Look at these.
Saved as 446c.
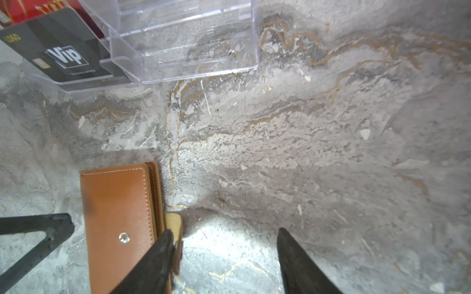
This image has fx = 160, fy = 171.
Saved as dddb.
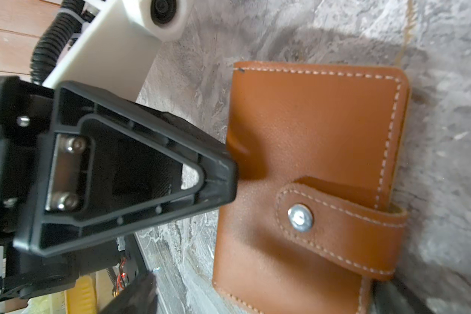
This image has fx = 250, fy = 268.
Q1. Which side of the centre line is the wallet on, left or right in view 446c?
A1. left

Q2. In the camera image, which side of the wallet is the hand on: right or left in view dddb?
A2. left

